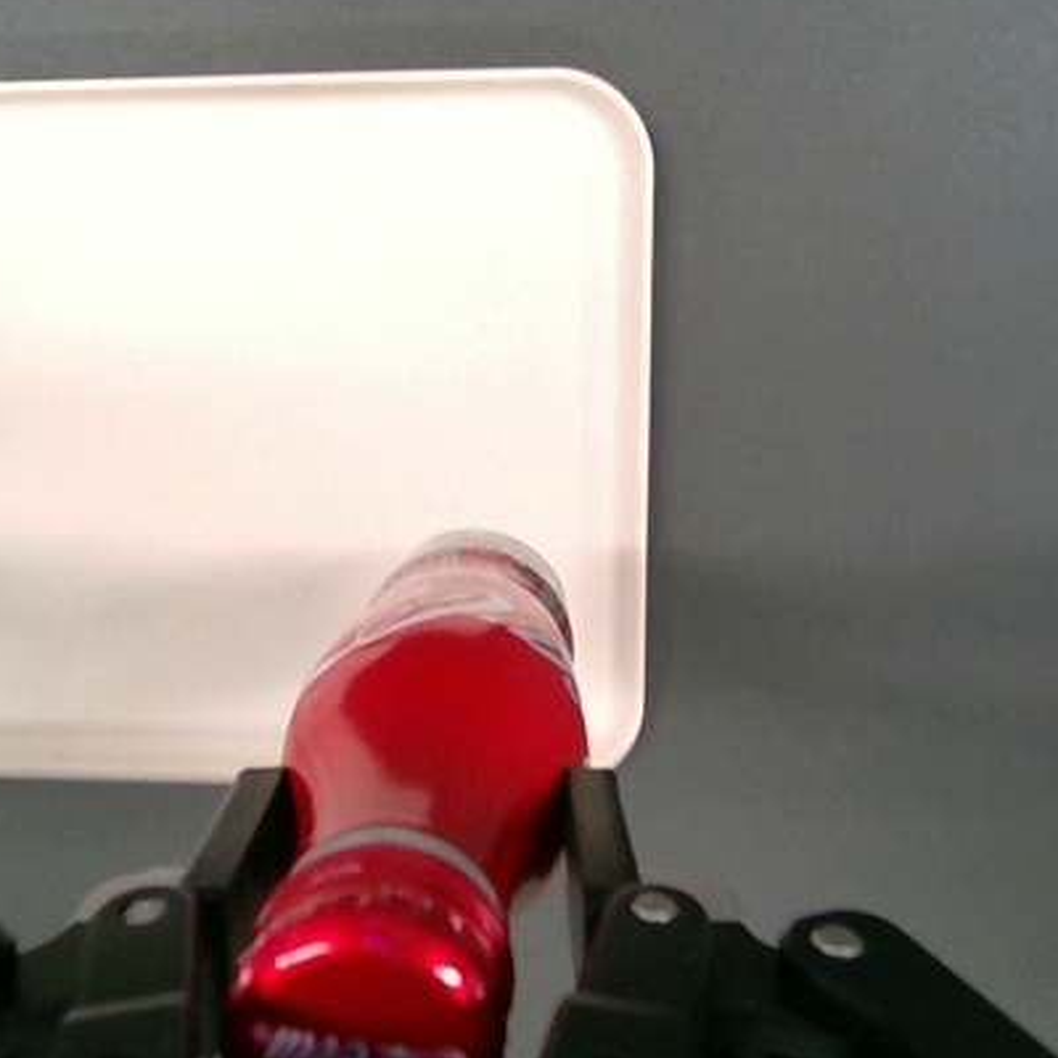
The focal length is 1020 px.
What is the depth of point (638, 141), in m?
0.361
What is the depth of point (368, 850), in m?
0.115
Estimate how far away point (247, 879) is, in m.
0.128
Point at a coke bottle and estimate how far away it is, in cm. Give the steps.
Position in the image: (432, 747)
Opposite edges: (296, 802), (551, 861)
Apparent size = √((551 - 296)² + (861 - 802)²) = 262 px
Physical size ≈ 3.7 cm
Distance from the camera = focal length · physical size / apparent size = 1020 · 3.7 / 262 = 14.4 cm
